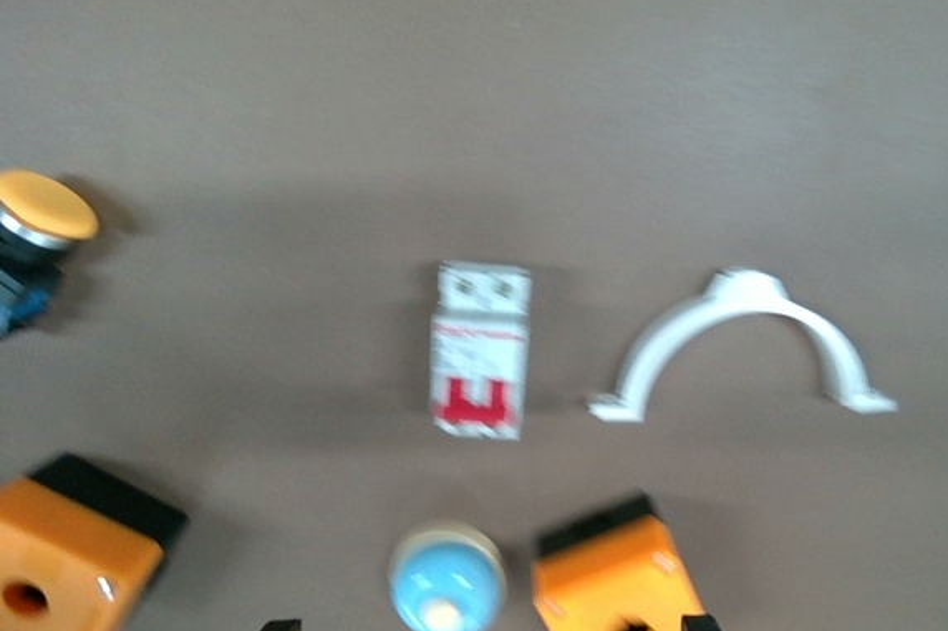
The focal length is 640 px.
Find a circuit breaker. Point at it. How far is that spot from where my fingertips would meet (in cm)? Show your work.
Where the fingertips would meet: at (492, 628), depth ≈ 16.4 cm
Circuit breaker: at (481, 348), depth ≈ 26.8 cm
Forward = object depth − fingertip depth = 26.8 − 16.4 = 10.4 cm
Right of the fingertips ≈ -1.1 cm
Down from the fingertips ≈ -7.9 cm
Total distance = √(forward² + right² + down²) = √(10.4² + (-1.1)² + (-7.9)²) = 13.1 cm
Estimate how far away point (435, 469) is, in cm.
35.7
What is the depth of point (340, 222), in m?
0.313
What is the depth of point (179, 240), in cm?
31.4
